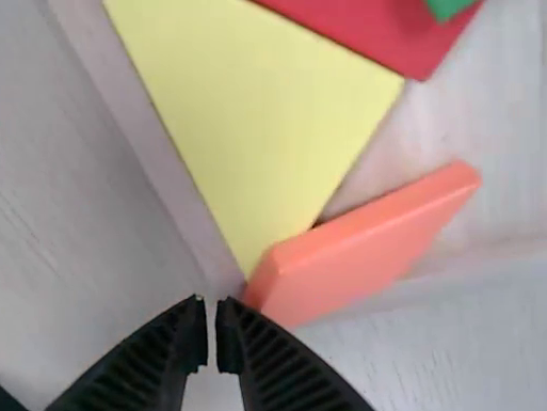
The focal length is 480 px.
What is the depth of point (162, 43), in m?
0.097
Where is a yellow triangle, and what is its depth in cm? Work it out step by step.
Position in the image: (269, 109)
Opposite edges: (174, 139), (344, 49)
Span in the image = sqrt((344 - 174)^2 + (139 - 49)^2) = 192 px
True span: about 4.1 cm
Distance = focal length * true span / span in the image = 480 * 4.1 / 192 = 10.2 cm
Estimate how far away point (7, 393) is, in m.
0.190
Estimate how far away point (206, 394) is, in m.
0.180
